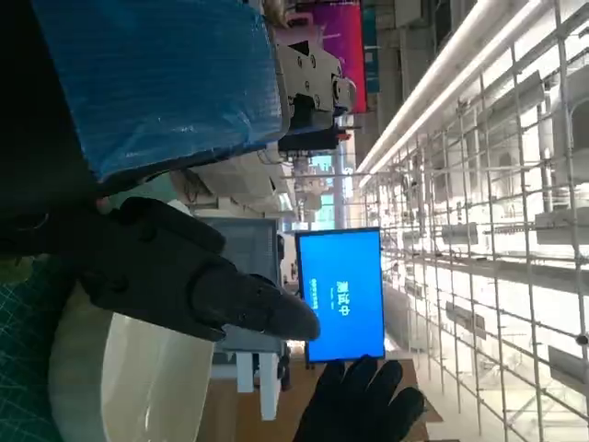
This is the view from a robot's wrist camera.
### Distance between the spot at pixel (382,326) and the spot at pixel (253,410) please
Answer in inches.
90.0in

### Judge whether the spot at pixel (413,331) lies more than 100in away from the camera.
yes

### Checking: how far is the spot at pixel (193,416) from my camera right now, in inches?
15.1in

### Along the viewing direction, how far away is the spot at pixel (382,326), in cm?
148.4cm

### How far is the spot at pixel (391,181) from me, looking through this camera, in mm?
4943mm

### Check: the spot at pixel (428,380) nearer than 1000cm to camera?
yes

